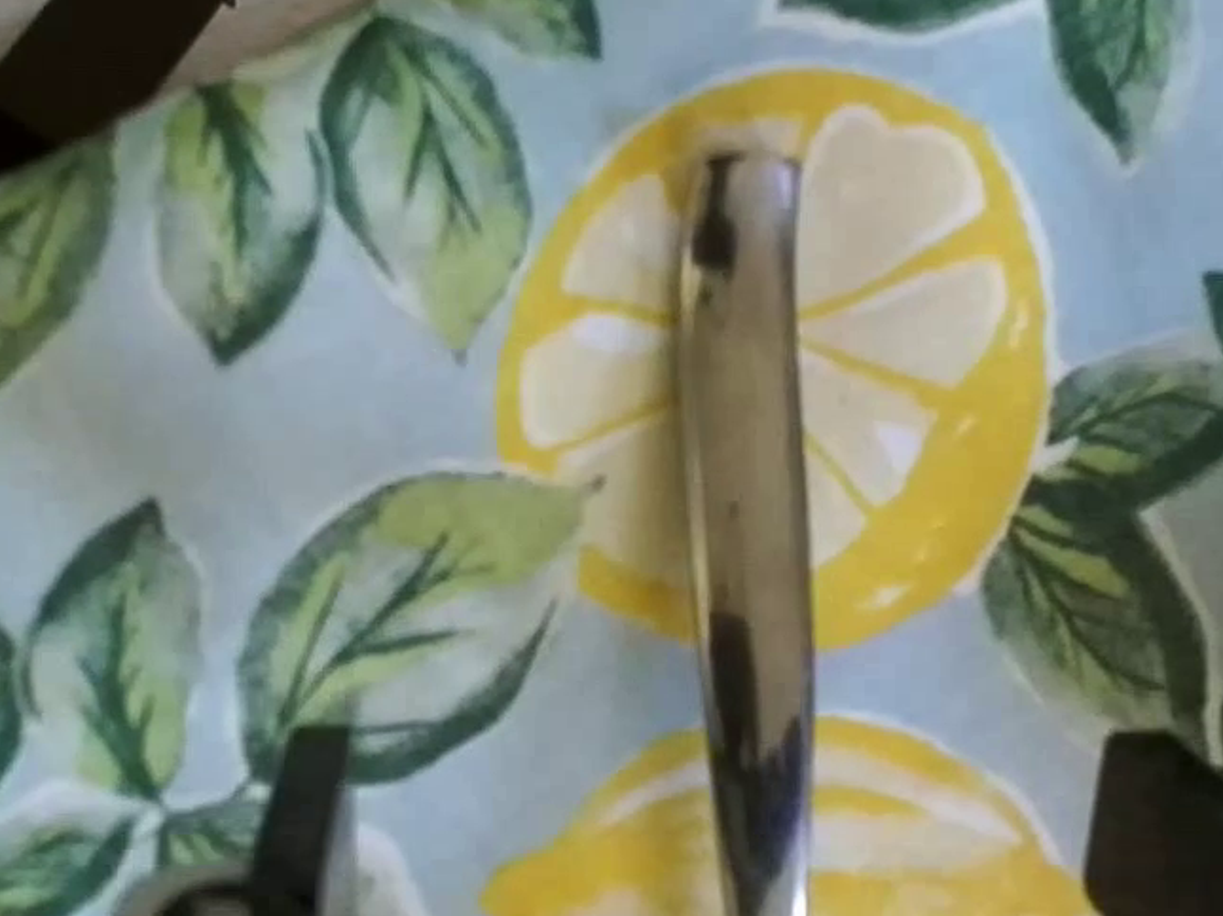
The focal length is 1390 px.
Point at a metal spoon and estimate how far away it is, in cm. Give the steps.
Position in the image: (740, 395)
Opposite edges: (696, 617), (809, 614)
Size in the image = √((809 - 696)² + (617 - 614)²) = 113 px
Physical size ≈ 1.4 cm
Distance from the camera = focal length × physical size / size in the image = 1390 × 1.4 / 113 = 17.2 cm
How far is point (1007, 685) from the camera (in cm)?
19.4
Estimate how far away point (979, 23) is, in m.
0.18
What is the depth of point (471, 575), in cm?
18.0
